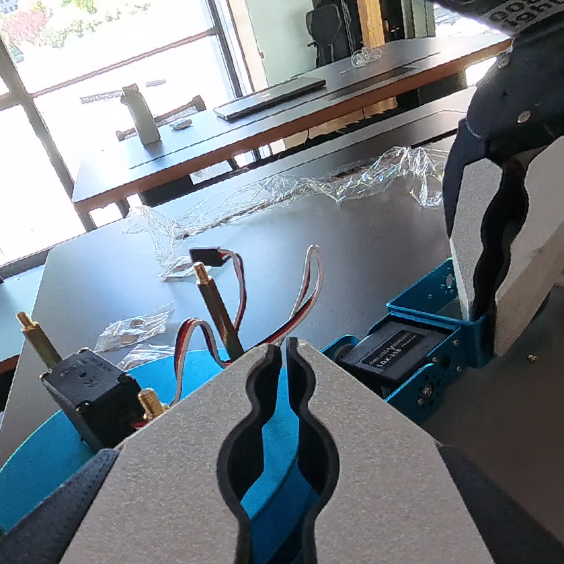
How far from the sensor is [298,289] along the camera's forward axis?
39.7 centimetres

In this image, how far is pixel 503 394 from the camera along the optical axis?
9.36 inches

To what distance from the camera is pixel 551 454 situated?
0.20 metres

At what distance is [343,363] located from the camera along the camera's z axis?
257 mm
